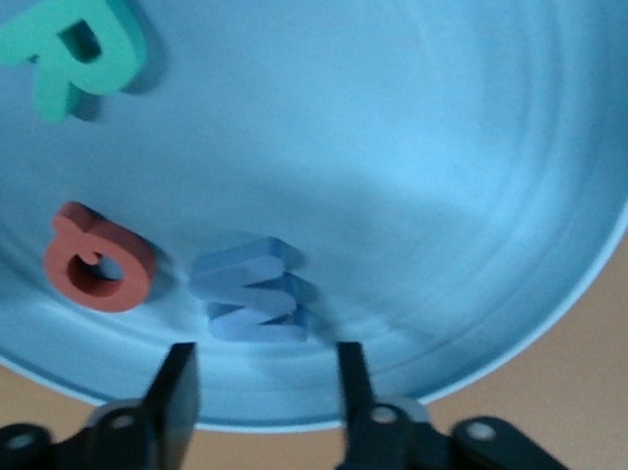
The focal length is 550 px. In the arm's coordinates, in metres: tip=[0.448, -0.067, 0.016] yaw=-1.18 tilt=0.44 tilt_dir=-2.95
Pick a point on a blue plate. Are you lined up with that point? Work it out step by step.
Blue plate: pixel (406, 83)
Going straight down, the gripper lands at: (270, 343)
Offset right in the picture ≈ 0.035 m
Offset up in the picture ≈ 0.087 m
Picture right, in the arm's axes = (cos(yaw), sin(yaw)) = (cos(-1.18), sin(-1.18)) = (0.381, -0.925)
Picture up, in the arm's axes = (-sin(yaw), cos(yaw)) = (0.925, 0.381)
Move = offset right · picture right + offset up · picture up = 0.035 · (0.381, -0.925) + 0.087 · (0.925, 0.381) = (0.094, 0.001) m
Goal = tip + move = (0.448, -0.067) + (0.094, 0.001) = (0.542, -0.066) m
Distance to move = √(0.094² + 0.001²) = 0.094 m
Lined up (within 0.02 m)? 0.094 ≥ 0.02, so no
